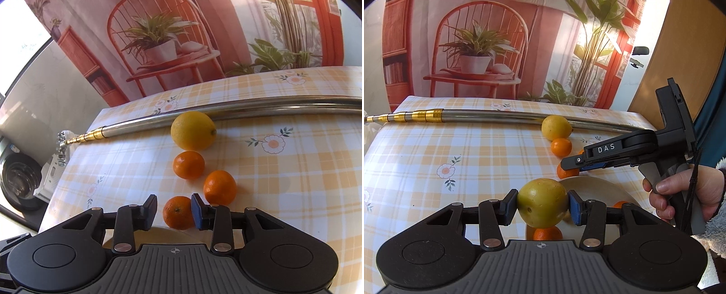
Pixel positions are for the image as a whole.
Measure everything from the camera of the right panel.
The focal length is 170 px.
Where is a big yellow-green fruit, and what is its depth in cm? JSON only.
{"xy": [543, 202], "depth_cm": 11.8}
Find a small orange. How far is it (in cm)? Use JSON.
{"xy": [548, 234], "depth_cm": 16.9}
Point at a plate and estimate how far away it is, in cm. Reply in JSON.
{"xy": [592, 187], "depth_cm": 25.8}
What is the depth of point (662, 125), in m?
0.625
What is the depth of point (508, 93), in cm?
74.4
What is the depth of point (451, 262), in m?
0.043
